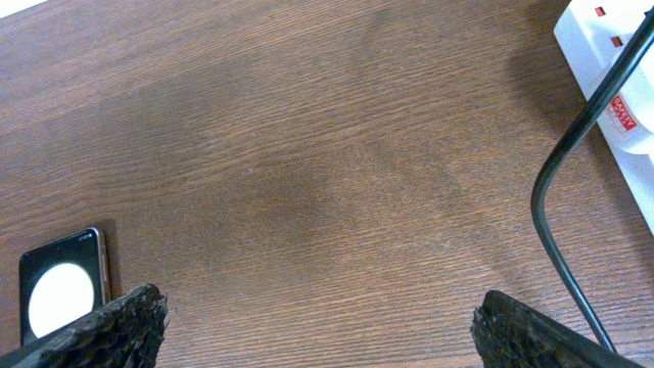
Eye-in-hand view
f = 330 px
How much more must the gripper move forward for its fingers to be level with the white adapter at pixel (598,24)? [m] 0.143 m
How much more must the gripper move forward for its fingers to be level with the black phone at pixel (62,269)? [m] 0.122 m
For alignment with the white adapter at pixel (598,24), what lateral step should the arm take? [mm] 160 mm to the right
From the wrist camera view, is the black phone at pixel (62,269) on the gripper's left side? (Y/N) Y
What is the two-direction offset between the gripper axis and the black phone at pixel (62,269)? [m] 0.195 m to the left and 0.089 m down
